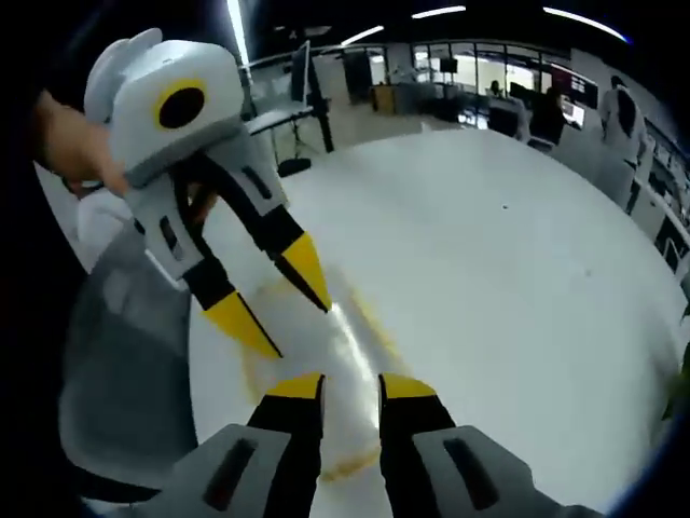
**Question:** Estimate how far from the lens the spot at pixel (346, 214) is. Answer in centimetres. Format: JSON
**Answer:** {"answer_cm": 40.2}

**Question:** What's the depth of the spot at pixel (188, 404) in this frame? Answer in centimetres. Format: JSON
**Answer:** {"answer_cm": 20.8}

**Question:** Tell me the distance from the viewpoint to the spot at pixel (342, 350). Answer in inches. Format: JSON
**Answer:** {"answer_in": 9.3}

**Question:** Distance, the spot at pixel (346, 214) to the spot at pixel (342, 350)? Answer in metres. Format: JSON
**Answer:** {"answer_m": 0.248}

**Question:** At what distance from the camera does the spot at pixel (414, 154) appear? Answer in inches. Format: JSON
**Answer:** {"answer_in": 22.5}

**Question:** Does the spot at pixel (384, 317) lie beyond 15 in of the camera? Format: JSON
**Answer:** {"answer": false}

